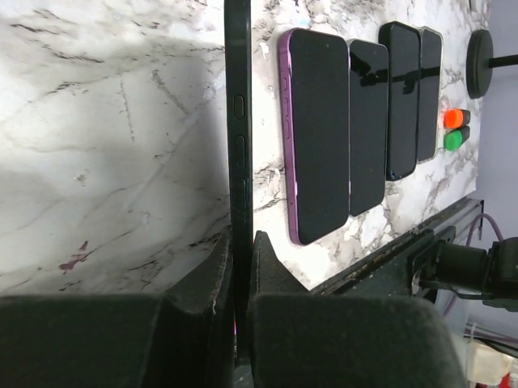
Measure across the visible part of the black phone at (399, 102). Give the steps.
Real span ~ 15.1 cm
Opposite edges: (399, 23), (399, 179)
Span in pixels = 179 - 23 = 156 px
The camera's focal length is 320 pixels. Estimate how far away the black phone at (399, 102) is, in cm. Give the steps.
Distance from the camera = focal length * real span / span in pixels = 320 * 15.1 / 156 = 31.0 cm
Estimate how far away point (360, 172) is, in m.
0.277
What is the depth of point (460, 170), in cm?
55.2
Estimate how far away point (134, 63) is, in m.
0.138
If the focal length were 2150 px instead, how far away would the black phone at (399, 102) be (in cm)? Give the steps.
Distance from the camera = focal length * real span / span in pixels = 2150 * 15.1 / 156 = 208.1 cm
